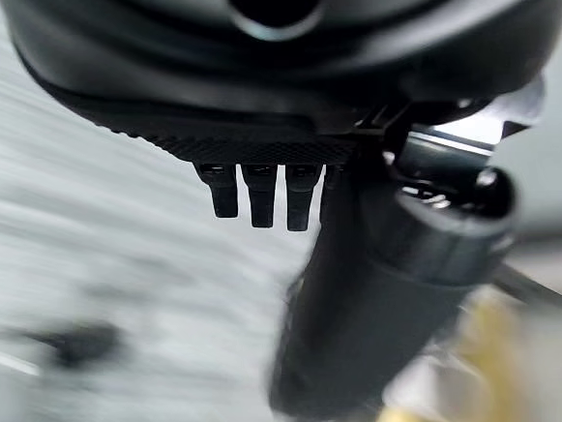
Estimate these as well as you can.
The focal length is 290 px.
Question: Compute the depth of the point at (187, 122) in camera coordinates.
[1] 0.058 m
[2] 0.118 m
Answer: 1

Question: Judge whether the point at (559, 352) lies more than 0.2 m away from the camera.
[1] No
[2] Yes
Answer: 2

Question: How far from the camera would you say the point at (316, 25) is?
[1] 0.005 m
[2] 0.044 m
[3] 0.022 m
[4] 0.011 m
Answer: 2

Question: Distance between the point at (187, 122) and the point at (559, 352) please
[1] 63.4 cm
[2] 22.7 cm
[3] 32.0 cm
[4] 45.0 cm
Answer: 1

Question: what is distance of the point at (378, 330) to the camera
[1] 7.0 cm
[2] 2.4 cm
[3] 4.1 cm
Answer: 1

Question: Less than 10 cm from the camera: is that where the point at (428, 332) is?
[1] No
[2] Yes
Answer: 2

